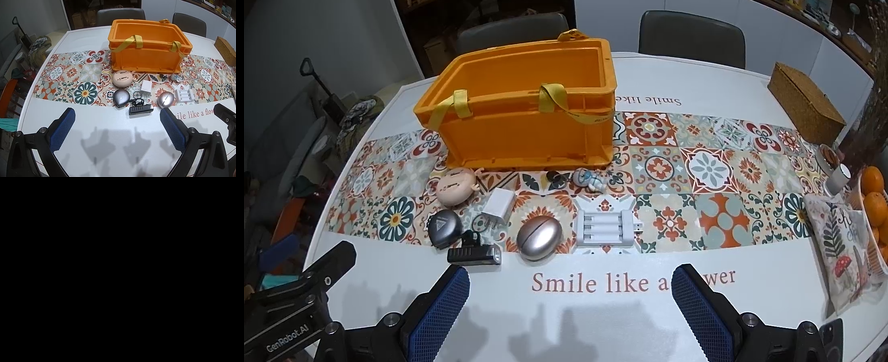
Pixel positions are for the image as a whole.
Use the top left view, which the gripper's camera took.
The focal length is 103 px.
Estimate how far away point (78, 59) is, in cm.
47.6
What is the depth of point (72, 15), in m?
1.03
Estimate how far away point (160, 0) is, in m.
0.75
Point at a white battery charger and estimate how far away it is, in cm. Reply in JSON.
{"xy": [184, 95], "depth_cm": 32.2}
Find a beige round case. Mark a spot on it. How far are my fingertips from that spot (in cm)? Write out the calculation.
Where the fingertips would meet: pixel (117, 106), depth ≈ 13.1 cm
Beige round case: pixel (122, 78), depth ≈ 34.5 cm
Forward = object depth - fingertip depth = 34.5 - 13.1 = 21.4 cm
Right of the fingertips ≈ 1.6 cm
Down from the fingertips ≈ -3.8 cm
Straight-line distance = √(forward² + right² + down²) = √(21.4² + 1.6² + (-3.8)²) = 21.8 cm
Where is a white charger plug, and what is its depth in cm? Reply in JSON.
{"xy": [146, 87], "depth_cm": 33.4}
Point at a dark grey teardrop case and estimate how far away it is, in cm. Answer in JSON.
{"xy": [121, 96], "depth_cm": 31.5}
